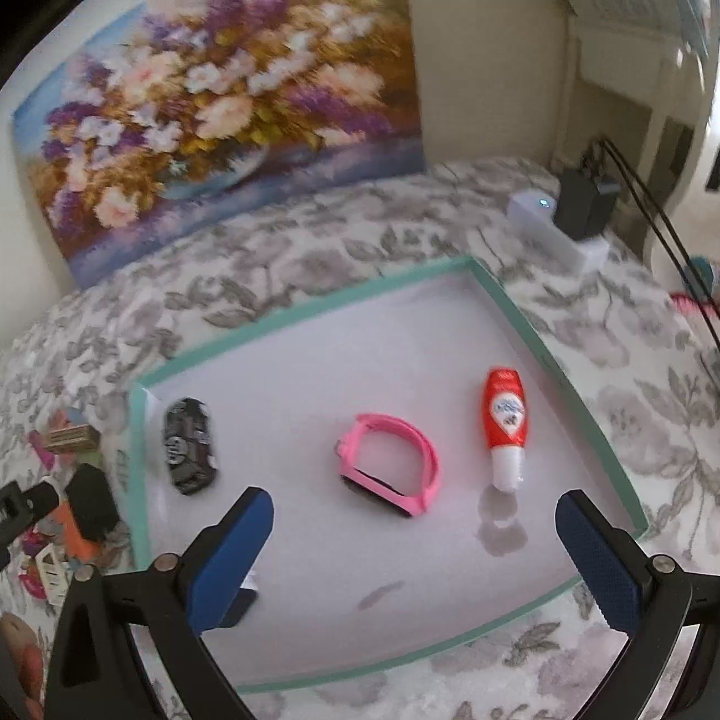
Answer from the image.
Suppose someone insists the black toy car is not closer to the camera than the flower painting. Are they right or wrong?
A. wrong B. right
-> A
Suppose the frame gets spun around a half turn. Would the black toy car then be to the right or left of the flower painting?
A. left B. right
-> B
If pixel size alone were used to judge real size, would that method overestimate or underestimate the flower painting relative to the pink wristband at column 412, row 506?
A. underestimate B. overestimate
-> A
If the picture were reflected across its vertical centre line, is the black toy car then to the left or right of the flower painting?
A. left B. right
-> B
